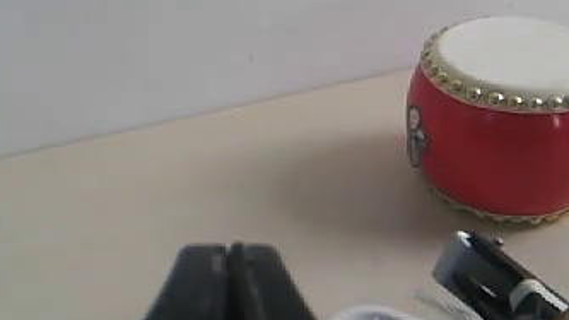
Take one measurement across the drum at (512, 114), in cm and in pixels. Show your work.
True size ~ 14.5 cm
Opposite edges: (512, 17), (512, 221)
Apparent size = 221 - 17 = 204 px
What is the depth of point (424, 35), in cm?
76.3
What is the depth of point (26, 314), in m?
0.537
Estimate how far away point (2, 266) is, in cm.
57.8
